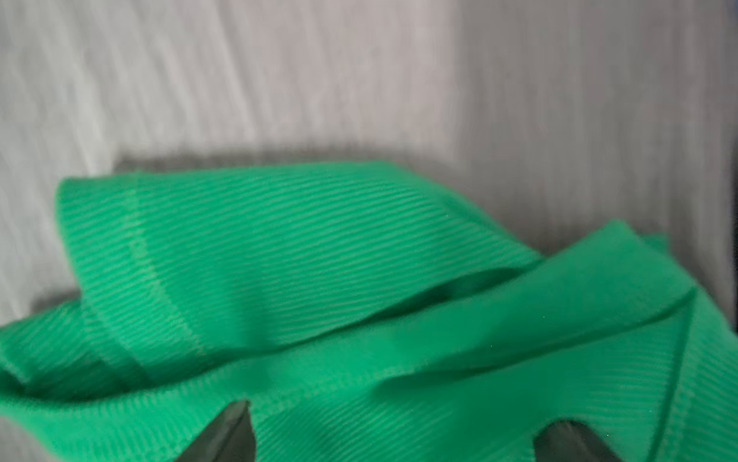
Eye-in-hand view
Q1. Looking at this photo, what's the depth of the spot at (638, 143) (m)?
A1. 0.122 m

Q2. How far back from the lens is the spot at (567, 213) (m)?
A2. 0.124 m

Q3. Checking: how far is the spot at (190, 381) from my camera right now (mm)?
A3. 105 mm

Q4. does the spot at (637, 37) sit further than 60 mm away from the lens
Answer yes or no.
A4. yes

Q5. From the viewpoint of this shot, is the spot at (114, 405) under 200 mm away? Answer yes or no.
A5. yes

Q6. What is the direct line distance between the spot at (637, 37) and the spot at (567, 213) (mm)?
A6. 53 mm

